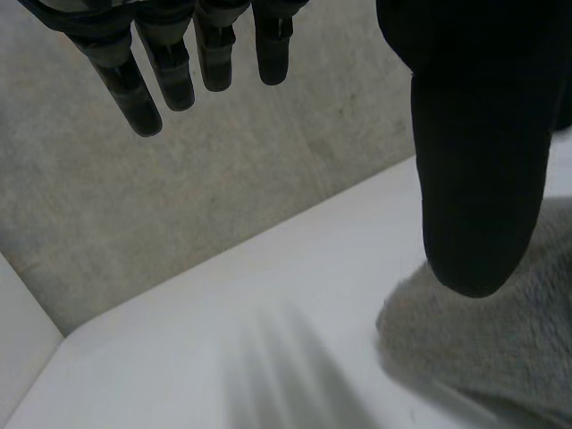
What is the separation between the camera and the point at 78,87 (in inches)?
23.06

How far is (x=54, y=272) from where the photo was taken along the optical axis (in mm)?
633

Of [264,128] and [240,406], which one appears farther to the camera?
[264,128]

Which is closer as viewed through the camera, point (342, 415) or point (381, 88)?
point (342, 415)

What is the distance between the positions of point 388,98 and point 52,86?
62.0cm

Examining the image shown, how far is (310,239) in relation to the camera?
57.2 cm

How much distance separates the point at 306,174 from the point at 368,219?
20.7 centimetres

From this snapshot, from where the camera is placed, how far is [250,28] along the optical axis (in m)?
0.64

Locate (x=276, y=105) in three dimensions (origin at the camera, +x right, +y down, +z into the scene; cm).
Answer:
(-2.0, -21.6, 67.4)

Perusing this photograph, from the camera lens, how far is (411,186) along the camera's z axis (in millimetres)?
612

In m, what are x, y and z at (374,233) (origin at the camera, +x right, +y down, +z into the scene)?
(0.125, 0.023, 0.498)

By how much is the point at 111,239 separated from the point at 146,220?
0.07m

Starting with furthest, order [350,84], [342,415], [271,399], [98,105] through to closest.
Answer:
1. [350,84]
2. [98,105]
3. [271,399]
4. [342,415]

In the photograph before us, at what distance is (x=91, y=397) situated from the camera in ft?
1.32

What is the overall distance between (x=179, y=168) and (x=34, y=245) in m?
0.29

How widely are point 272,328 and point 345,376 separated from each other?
0.403ft

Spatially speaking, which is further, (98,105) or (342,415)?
(98,105)

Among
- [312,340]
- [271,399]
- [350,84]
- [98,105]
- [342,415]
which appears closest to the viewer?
[342,415]

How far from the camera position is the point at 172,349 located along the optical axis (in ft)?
1.40

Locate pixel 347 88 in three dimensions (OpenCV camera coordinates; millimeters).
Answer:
(121, -258, 703)

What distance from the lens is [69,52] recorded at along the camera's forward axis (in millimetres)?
573

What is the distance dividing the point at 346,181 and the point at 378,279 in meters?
0.38

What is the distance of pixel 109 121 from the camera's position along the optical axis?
0.61 metres
